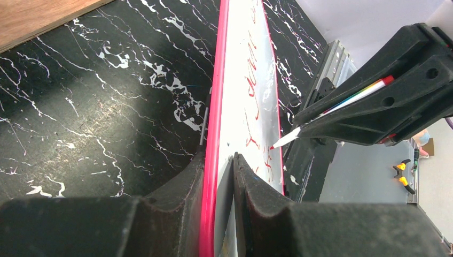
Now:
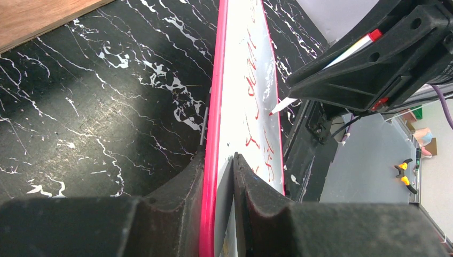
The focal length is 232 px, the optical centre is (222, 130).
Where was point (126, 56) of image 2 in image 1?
[126, 56]
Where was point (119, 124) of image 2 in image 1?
[120, 124]
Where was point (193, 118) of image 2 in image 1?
[193, 119]
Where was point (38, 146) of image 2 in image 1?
[37, 146]
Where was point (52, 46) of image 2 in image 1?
[52, 46]
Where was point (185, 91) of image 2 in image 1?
[185, 92]
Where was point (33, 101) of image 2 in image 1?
[32, 102]
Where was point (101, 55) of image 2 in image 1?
[101, 55]
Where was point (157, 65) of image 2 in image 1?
[157, 65]
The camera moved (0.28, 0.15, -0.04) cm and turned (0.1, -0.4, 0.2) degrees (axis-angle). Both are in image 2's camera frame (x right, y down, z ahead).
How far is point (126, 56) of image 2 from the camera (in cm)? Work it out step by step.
Match in image 1: (126, 56)
Lens distortion: small
Corrected for the turn = (126, 56) rotated by (-0.1, 0.4, -0.2) degrees = (128, 57)
Shift in x = 128 - 126 = 2 px, too small to triangulate
Estimated depth ≈ 33.5 cm
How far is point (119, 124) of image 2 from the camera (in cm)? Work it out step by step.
Match in image 1: (120, 124)
Lens distortion: small
Corrected for the turn = (120, 124) rotated by (-0.1, 0.4, -0.2) degrees = (122, 125)
Shift in x = 122 - 119 = 3 px, too small to triangulate
Estimated depth ≈ 30.7 cm
